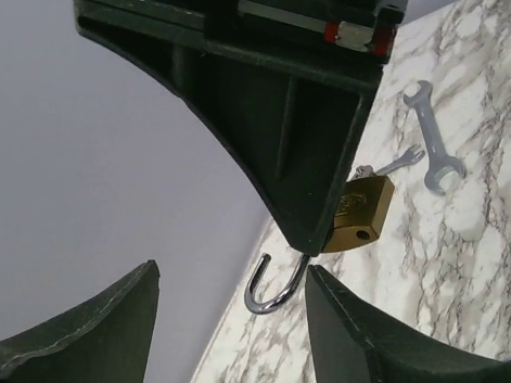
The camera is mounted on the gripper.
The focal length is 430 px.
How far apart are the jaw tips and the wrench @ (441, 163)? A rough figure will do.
45cm
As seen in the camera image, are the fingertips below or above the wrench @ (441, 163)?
below
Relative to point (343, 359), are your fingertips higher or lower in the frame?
higher
